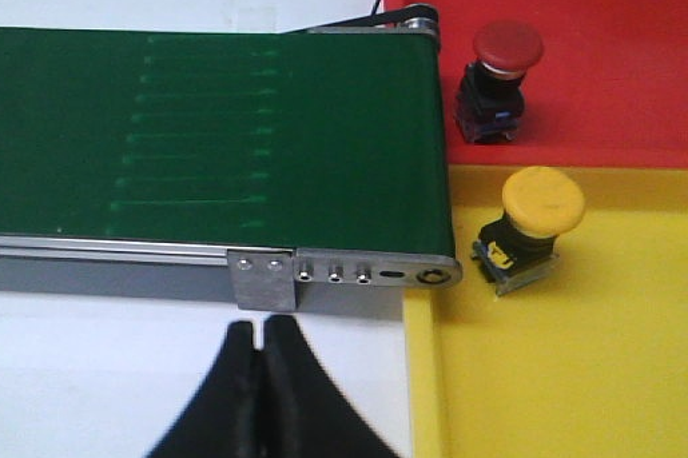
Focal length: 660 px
How wide is the yellow button near (544, 202) from the gripper's point of view (cm)? 3.6 centimetres, roughly.
The yellow button near (544, 202) vs the red button near (508, 46), which is nearer the lens? The yellow button is closest.
